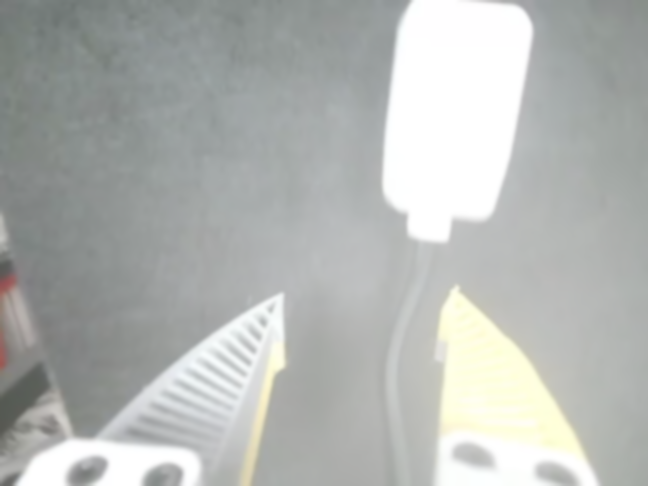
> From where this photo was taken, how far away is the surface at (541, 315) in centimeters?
14.8
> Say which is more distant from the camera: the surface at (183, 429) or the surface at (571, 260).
surface at (571, 260)
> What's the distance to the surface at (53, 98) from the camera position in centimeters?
13.3
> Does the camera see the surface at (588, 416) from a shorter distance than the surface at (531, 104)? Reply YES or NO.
NO
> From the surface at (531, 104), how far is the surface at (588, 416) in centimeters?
10.6
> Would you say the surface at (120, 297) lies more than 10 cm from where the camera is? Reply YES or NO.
YES
